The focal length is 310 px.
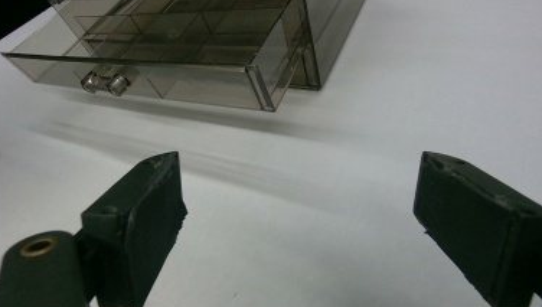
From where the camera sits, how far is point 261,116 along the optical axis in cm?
21.1

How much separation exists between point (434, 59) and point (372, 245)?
136 millimetres

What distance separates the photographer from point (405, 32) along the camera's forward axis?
9.02 inches

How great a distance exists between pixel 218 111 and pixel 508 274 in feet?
0.631

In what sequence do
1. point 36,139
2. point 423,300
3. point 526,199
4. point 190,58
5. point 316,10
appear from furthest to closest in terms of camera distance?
point 36,139 > point 190,58 > point 316,10 > point 423,300 > point 526,199

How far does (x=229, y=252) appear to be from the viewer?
6.06 inches

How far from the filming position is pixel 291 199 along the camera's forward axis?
164 millimetres

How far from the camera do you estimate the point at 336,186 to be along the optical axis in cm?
16.2

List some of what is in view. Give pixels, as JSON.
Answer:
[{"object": "open drawer", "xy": [167, 56]}]

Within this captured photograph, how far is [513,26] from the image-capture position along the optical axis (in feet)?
0.670

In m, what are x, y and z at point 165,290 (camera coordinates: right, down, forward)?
(-0.051, 0.066, 0.150)

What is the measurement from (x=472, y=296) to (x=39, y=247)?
0.138 m

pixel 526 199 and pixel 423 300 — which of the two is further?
pixel 423 300

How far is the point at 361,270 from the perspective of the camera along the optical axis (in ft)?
0.437

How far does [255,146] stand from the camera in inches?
7.66

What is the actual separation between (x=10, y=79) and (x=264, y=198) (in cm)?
36.7

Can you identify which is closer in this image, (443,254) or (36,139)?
(443,254)

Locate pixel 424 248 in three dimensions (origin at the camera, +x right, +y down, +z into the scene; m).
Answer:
(0.065, 0.040, 0.132)
